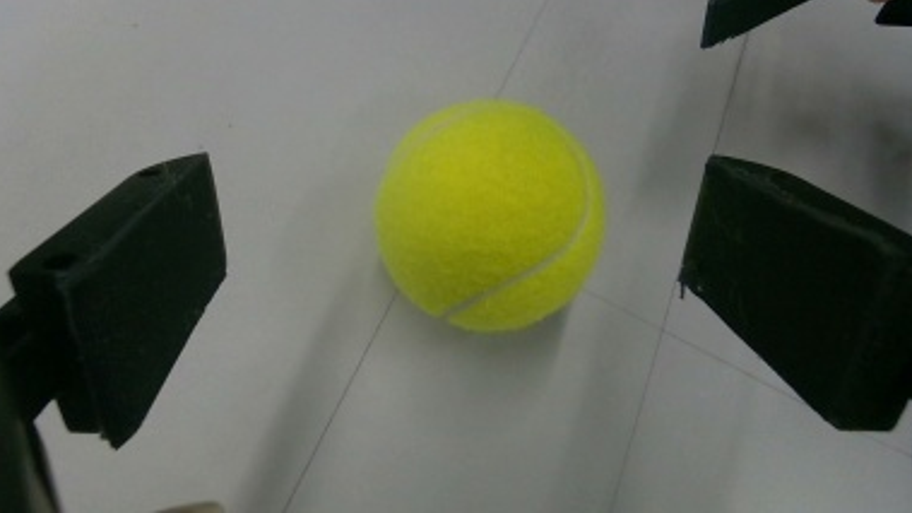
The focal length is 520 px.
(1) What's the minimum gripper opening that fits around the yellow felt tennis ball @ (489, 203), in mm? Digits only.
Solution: 61
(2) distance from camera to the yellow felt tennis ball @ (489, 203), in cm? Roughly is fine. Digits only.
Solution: 13
